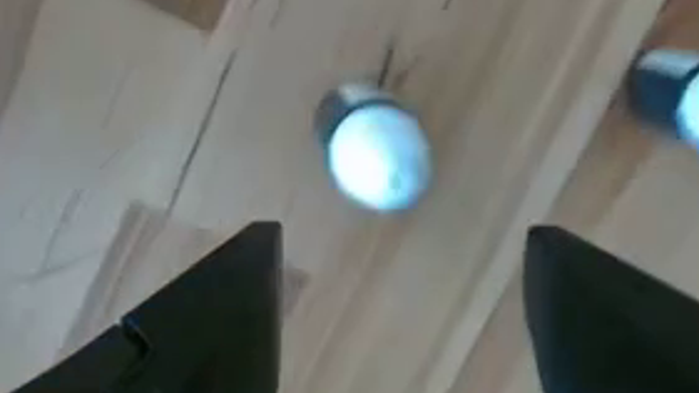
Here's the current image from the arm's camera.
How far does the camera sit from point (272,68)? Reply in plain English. The estimated depth of point (272,68) from the camera is 173 millimeters.
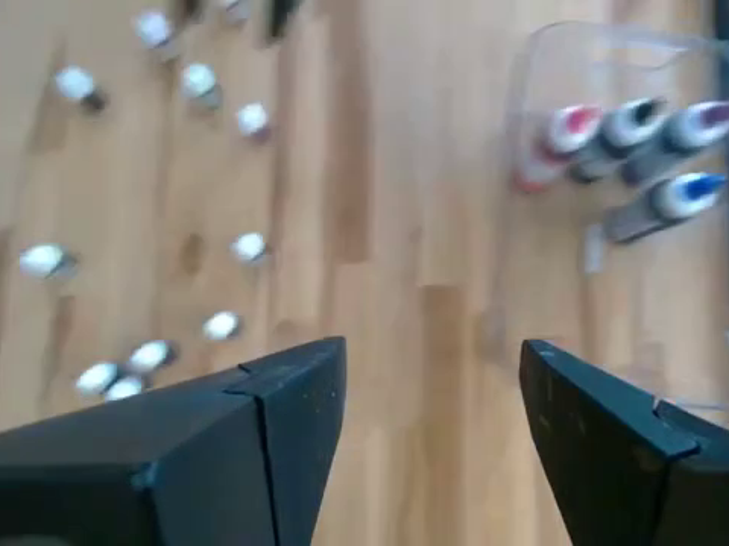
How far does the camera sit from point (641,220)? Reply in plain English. The estimated depth of point (641,220) from the camera is 370 millimeters.
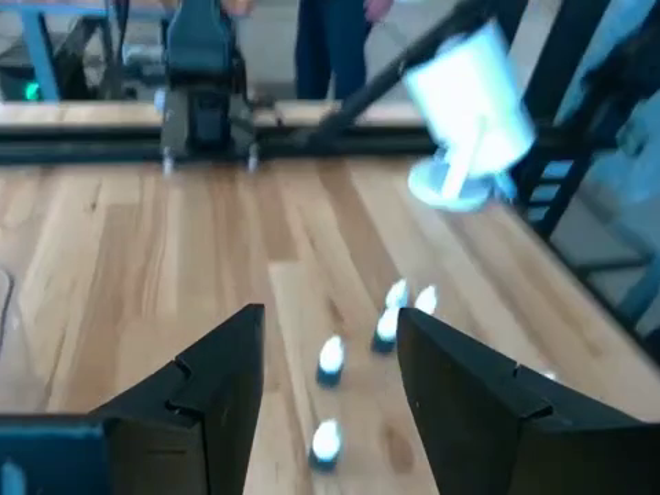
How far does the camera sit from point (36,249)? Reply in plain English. The estimated depth of point (36,249) from the camera is 420 millimeters.
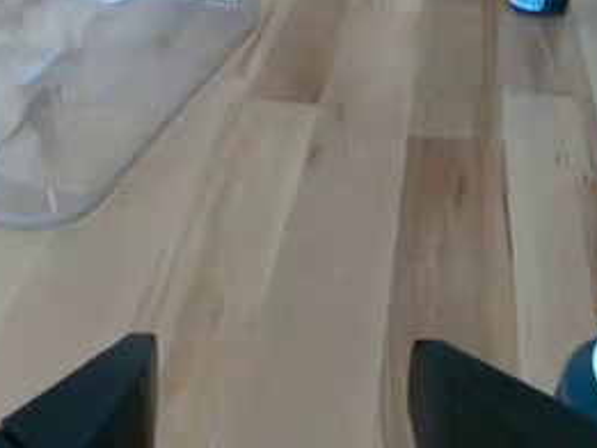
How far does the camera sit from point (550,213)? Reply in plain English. The estimated depth of point (550,213) from the camera is 313 millimeters.
